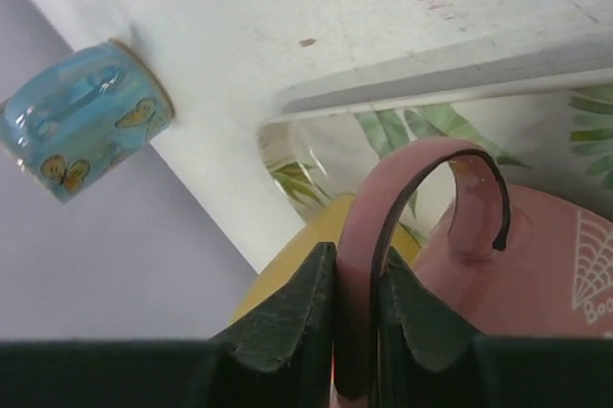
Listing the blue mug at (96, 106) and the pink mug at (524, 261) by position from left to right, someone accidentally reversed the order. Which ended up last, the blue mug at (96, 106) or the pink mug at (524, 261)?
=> the blue mug
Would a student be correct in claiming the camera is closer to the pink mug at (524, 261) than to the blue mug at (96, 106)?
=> yes
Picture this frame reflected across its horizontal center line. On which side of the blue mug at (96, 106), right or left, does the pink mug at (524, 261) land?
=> right
